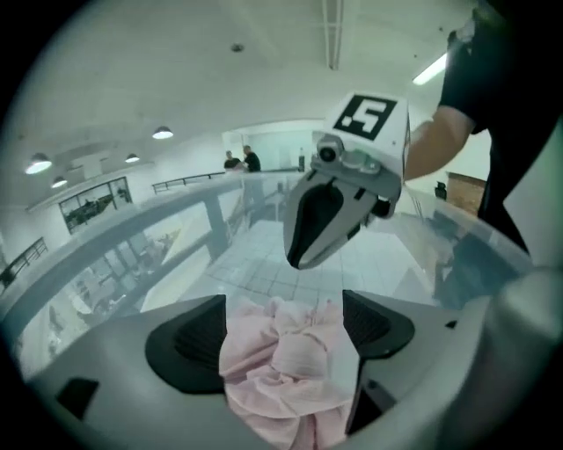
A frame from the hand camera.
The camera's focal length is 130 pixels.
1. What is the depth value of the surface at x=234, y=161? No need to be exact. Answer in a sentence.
The surface at x=234, y=161 has a depth from the camera of 11 ft.
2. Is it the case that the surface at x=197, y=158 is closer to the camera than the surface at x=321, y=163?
No.
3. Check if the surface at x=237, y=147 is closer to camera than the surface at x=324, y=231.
No.
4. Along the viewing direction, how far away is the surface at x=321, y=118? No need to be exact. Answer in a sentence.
The distance between the lens and the surface at x=321, y=118 is 8 ft.
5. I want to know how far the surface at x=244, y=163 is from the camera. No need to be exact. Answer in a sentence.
The range from the camera to the surface at x=244, y=163 is 10 ft.
